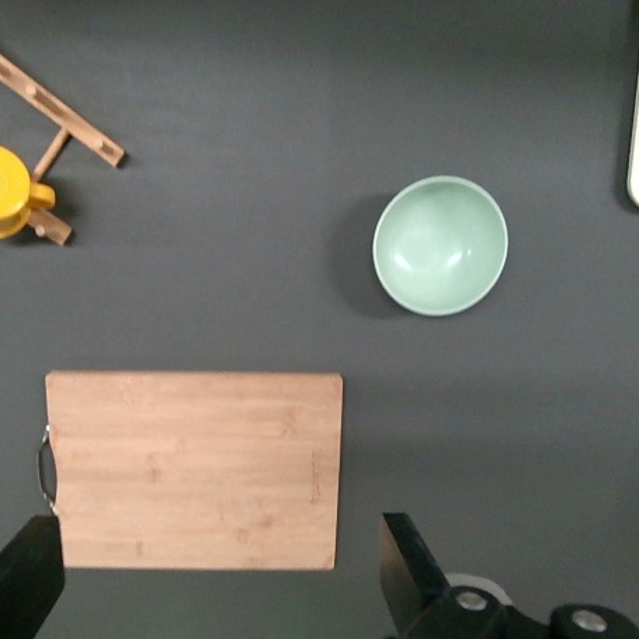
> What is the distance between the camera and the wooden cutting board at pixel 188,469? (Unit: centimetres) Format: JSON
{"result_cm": 62.1}
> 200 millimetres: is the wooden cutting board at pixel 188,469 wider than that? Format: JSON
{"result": true}
